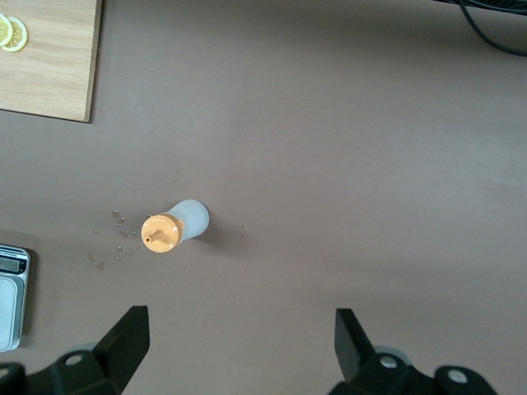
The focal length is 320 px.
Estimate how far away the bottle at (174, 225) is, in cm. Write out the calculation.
Real span ~ 4.6 cm
Edges: (168, 211), (182, 240)
Span in pixels = sqrt((182 - 168)**2 + (240 - 211)**2) = 32 px
Distance = focal length * real span / span in pixels = 320 * 4.6 / 32 = 46.0 cm
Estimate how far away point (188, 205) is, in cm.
55.7
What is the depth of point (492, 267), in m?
0.586
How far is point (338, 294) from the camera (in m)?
0.602
